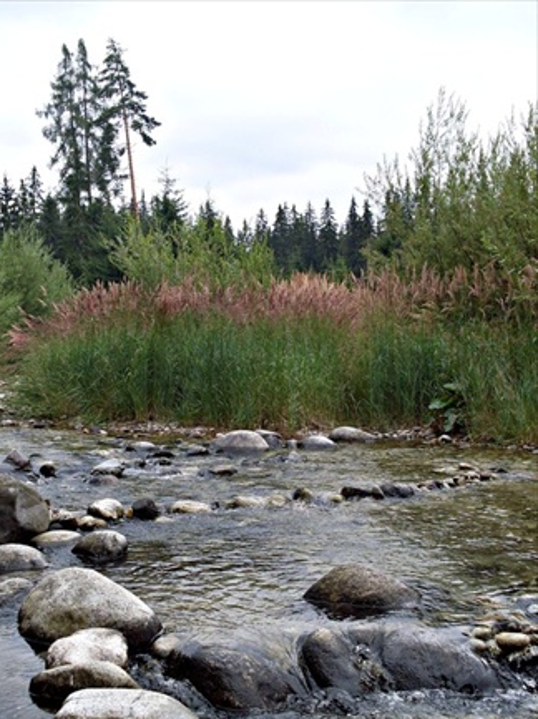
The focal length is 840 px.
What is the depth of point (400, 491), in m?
4.992
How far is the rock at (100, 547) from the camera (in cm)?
368.0
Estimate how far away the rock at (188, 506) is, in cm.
456.6
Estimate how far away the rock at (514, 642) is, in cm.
260.5
